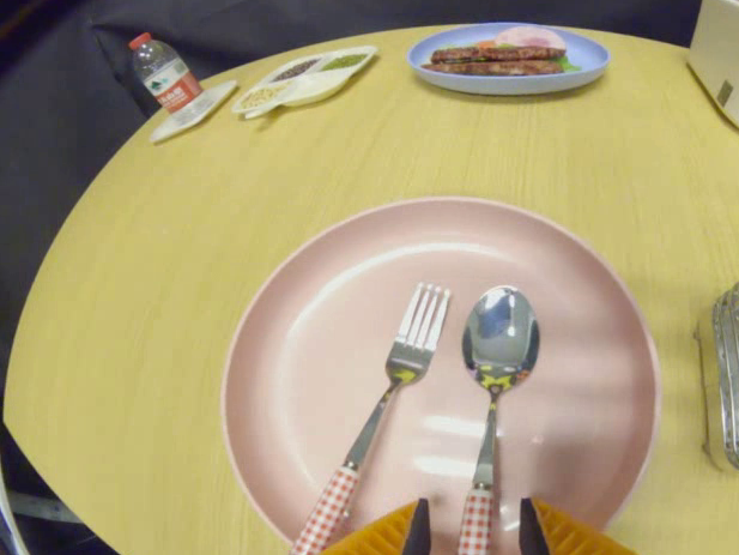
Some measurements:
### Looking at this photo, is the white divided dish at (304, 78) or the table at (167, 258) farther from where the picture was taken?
white divided dish

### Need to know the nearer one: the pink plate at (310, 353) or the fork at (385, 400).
fork

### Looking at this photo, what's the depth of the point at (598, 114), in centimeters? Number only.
26

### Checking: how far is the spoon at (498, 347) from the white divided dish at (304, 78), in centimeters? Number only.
43

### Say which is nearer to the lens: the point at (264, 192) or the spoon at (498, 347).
spoon at (498, 347)

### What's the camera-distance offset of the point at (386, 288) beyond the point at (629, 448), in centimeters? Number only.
10

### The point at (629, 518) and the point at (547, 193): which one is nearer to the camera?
point at (629, 518)

